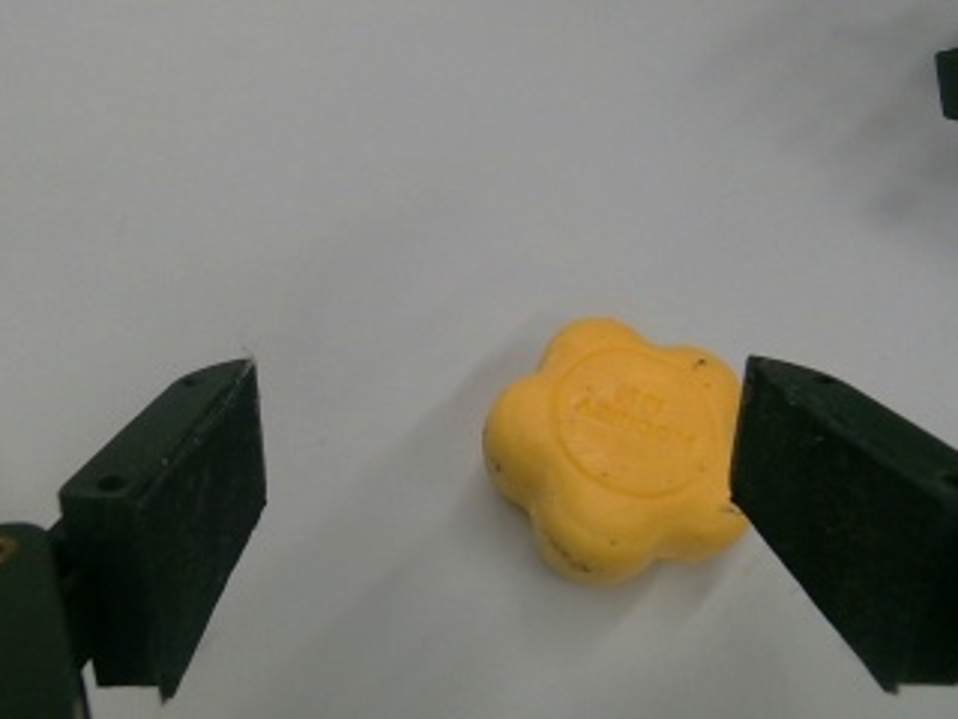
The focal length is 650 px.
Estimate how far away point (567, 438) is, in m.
0.15
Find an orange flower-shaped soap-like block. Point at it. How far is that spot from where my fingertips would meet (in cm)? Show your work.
Where the fingertips would meet: pixel (486, 403), depth: about 11.4 cm
Orange flower-shaped soap-like block: pixel (618, 447), depth: about 14.7 cm
Forward = object depth - fingertip depth = 14.7 - 11.4 = 3.3 cm
Right of the fingertips: about 3.3 cm
Down from the fingertips: about 1.2 cm
Distance = sqrt(forward^2 + right^2 + down^2) = sqrt(3.3^2 + 3.3^2 + 1.2^2) = 4.8 cm
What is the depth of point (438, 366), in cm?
19.7
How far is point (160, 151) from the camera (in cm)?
24.8
